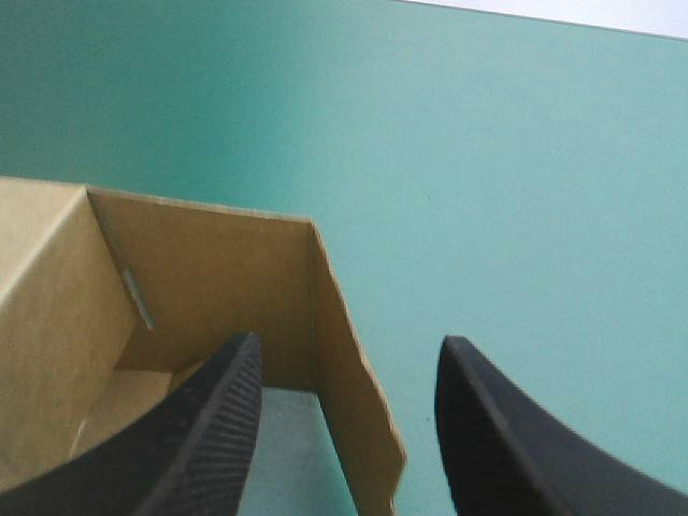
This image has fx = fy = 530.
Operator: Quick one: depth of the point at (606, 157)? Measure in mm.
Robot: 459 millimeters
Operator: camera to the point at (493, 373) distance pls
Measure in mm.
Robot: 101 millimeters
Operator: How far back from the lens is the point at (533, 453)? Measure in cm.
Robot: 7.5 centimeters
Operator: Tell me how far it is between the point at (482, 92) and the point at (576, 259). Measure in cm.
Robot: 17.0 centimeters
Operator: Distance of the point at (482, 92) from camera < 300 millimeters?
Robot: Nope
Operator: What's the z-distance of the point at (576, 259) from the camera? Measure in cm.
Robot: 42.1 centimeters
